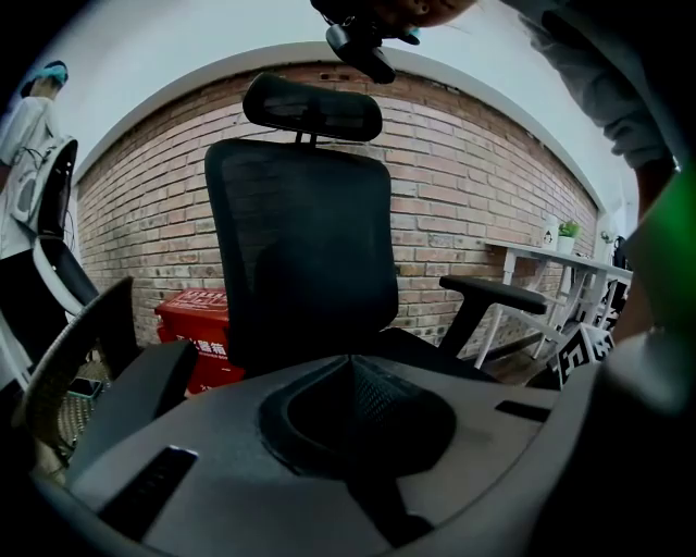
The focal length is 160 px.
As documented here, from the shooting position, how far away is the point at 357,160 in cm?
46.6

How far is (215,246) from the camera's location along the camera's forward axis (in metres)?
0.506

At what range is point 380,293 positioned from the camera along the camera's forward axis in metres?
0.471

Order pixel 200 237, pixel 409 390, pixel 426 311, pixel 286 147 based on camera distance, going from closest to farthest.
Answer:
pixel 409 390
pixel 286 147
pixel 200 237
pixel 426 311

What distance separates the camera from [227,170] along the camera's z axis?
295 millimetres

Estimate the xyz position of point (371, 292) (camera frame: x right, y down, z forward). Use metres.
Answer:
(0.056, 0.048, 0.457)

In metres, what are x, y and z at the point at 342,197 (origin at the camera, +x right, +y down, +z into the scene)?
(-0.027, -0.220, 0.439)

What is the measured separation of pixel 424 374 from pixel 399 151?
69.1 cm

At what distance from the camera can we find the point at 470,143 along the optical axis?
0.528 m

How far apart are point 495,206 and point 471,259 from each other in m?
0.308

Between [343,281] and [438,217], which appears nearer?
[343,281]

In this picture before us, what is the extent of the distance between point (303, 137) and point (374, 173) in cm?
26.8

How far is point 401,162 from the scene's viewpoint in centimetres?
52.7

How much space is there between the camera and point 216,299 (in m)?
0.489

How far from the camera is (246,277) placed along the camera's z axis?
0.317 meters

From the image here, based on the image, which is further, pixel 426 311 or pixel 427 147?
pixel 426 311

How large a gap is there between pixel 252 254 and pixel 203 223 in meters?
0.396
